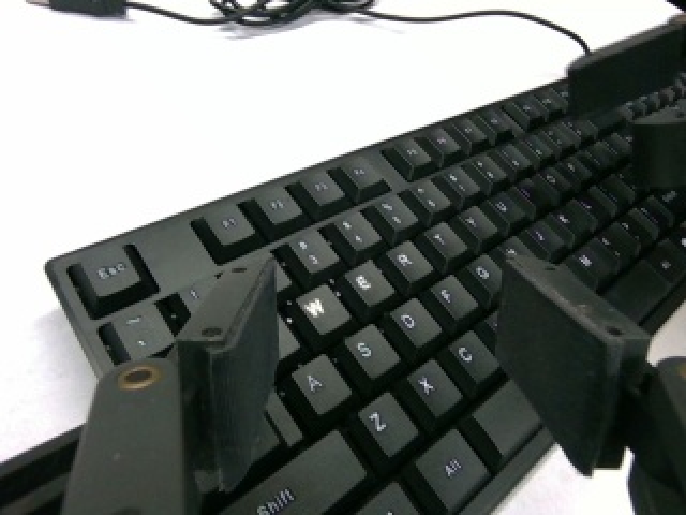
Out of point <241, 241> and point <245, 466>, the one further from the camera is point <241, 241>.
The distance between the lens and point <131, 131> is 19.7cm.
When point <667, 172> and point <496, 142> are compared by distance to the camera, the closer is point <667, 172>.
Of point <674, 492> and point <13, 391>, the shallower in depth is point <674, 492>.
